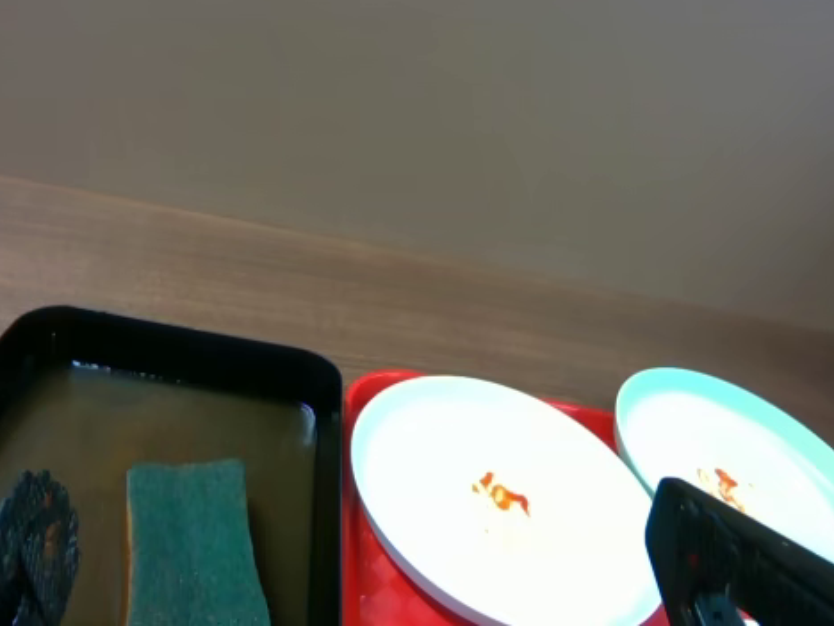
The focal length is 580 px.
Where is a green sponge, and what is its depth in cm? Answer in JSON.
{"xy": [195, 584], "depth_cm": 22.5}
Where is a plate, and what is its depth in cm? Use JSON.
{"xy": [706, 436], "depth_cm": 42.8}
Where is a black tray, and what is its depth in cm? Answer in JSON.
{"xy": [49, 409], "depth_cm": 31.7}
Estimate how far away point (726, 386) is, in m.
0.453
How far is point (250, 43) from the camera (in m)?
0.521
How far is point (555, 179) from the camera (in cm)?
61.4
